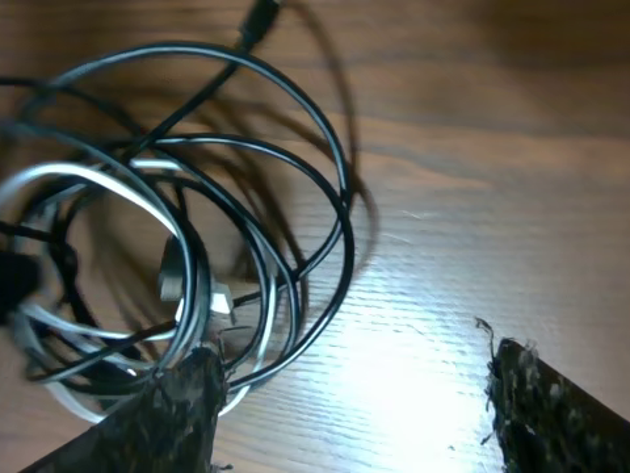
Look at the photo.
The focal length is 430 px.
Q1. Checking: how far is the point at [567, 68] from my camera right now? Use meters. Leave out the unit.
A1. 0.153

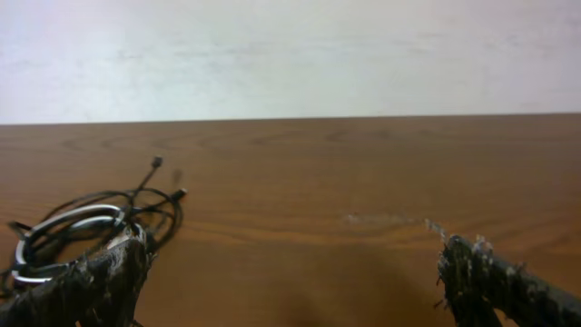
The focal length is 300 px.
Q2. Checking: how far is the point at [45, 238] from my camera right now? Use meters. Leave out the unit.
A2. 0.331

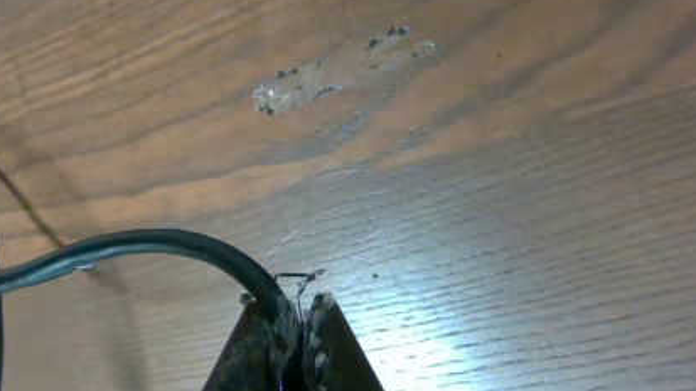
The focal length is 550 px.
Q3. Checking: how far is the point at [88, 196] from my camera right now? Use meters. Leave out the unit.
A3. 0.272

